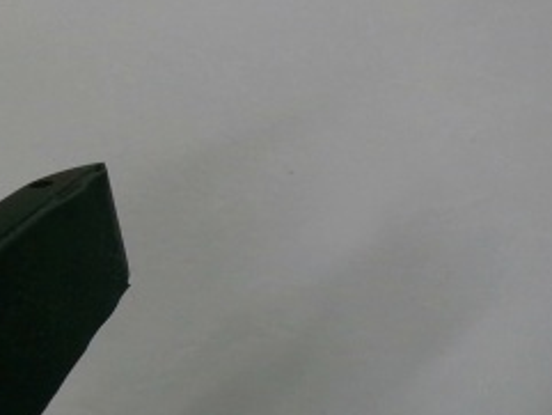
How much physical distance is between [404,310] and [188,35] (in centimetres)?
15.1

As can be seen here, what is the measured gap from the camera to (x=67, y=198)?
3.12 inches

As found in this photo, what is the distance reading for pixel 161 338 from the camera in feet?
0.52

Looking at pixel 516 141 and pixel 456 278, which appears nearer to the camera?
pixel 456 278

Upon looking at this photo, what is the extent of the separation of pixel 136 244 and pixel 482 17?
0.19 m

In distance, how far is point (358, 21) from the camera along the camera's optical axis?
0.764ft

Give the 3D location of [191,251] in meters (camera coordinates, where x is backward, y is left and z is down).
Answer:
(-0.173, 0.028, 0.015)

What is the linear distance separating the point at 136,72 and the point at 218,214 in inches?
3.06

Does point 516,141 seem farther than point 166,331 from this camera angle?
Yes

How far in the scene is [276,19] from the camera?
0.766ft

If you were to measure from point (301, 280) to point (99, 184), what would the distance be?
3.65 inches

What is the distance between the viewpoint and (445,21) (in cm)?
23.3

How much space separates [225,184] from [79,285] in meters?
0.11

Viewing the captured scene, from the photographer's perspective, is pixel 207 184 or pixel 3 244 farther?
pixel 207 184

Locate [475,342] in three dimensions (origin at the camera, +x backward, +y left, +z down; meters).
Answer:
(-0.154, -0.065, 0.044)

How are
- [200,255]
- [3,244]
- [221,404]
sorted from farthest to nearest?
[200,255], [221,404], [3,244]

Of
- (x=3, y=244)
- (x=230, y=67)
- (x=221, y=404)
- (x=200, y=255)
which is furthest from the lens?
(x=230, y=67)

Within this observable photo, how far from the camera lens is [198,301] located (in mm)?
163

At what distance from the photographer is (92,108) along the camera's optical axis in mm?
206

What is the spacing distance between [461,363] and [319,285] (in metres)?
0.05

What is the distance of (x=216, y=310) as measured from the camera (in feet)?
0.53

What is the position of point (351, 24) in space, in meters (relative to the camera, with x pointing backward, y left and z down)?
(-0.232, -0.036, -0.085)

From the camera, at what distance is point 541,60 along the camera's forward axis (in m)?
0.22
